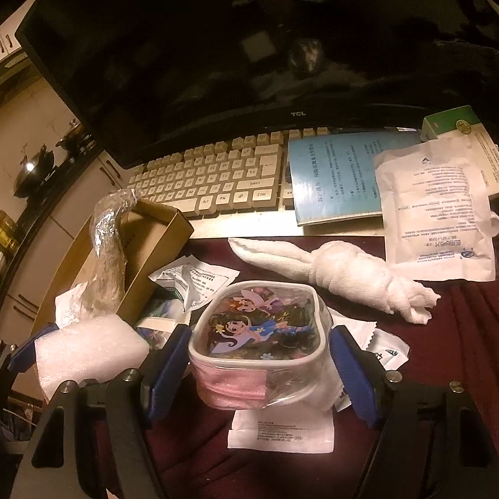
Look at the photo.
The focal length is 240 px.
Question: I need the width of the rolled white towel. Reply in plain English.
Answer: The breadth of the rolled white towel is about 0.040 m.

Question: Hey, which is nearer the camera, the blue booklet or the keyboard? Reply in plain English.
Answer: In this photo, of the blue booklet and the keyboard, the one closer to the camera is the blue booklet.

